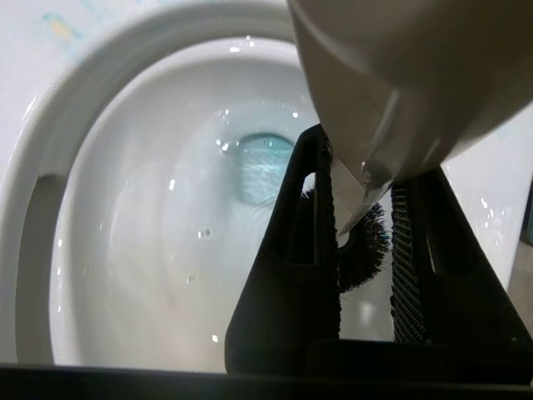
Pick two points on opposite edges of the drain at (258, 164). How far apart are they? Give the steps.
Physical size ≈ 7.9 cm
Edges: (246, 202), (269, 132)
Size in pixels = √((269 - 246)² + (202 - 132)²) = 74 px
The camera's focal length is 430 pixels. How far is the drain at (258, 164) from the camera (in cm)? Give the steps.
Distance from the camera = focal length × physical size / size in pixels = 430 × 7.9 / 74 = 45.9 cm
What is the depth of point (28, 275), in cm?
29.1
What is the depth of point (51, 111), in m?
0.280
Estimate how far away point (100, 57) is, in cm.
28.7
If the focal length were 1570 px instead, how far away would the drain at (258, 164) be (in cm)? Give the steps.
Distance from the camera = focal length × physical size / size in pixels = 1570 × 7.9 / 74 = 167.6 cm
